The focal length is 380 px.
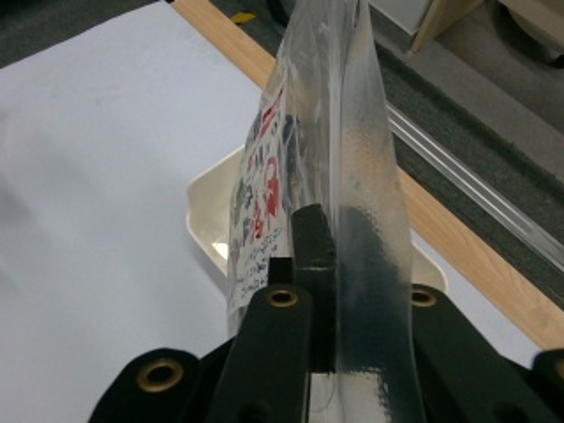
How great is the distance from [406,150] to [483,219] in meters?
0.332

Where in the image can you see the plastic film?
(335, 159)

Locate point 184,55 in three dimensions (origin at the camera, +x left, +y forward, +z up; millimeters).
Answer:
(138, 546, 221)

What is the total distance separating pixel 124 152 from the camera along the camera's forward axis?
0.469m

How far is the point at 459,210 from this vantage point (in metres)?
1.203

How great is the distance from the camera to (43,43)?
1.344 m

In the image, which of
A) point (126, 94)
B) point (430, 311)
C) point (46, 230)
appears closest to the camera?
point (430, 311)

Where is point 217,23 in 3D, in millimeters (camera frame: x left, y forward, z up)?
(100, 600, 294)

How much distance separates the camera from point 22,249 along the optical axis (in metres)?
0.407

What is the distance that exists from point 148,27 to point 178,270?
0.375m

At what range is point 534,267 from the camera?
3.725 feet

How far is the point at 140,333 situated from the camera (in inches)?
14.98

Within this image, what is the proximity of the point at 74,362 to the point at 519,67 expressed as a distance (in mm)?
1776

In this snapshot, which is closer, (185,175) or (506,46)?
(185,175)

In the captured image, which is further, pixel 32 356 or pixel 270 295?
pixel 32 356

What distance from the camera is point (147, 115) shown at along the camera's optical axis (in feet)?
1.626

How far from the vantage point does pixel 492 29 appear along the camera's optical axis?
1.595 m

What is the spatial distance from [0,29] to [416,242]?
159.0 cm
